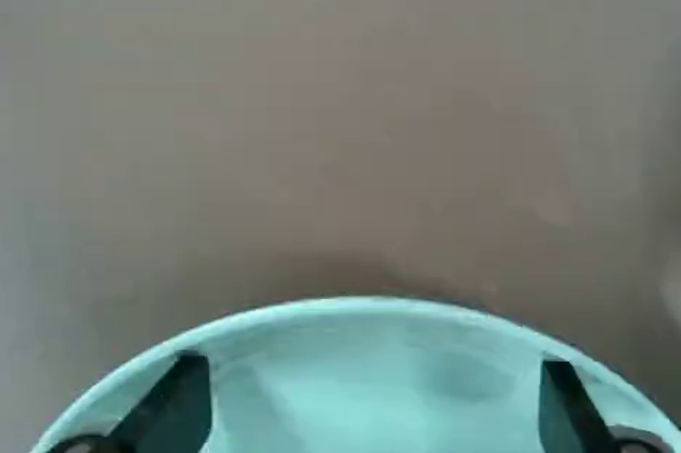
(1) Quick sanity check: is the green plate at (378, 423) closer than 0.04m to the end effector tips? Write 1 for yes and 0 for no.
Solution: 1
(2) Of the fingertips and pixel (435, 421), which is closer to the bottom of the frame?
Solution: pixel (435, 421)
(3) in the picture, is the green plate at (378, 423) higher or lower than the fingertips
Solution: lower
